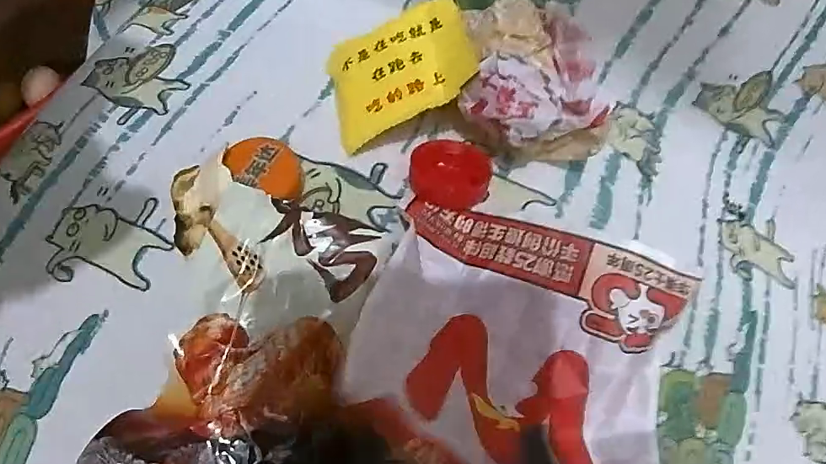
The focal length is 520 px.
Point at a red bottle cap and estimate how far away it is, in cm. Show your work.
Position in the image: (451, 173)
Opposite edges: (409, 171), (490, 178)
Size in the image = √((490 - 409)² + (178 - 171)²) = 81 px
True size ≈ 2.9 cm
Distance from the camera = focal length · true size / size in the image = 520 · 2.9 / 81 = 18.6 cm
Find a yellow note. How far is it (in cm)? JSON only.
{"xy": [399, 83], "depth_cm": 17.7}
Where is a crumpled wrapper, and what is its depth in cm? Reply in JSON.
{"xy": [533, 83], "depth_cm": 16.1}
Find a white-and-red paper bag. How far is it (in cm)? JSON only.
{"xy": [521, 361], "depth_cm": 16.5}
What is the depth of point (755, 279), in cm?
21.1
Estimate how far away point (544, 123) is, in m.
0.165
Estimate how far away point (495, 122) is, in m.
0.169
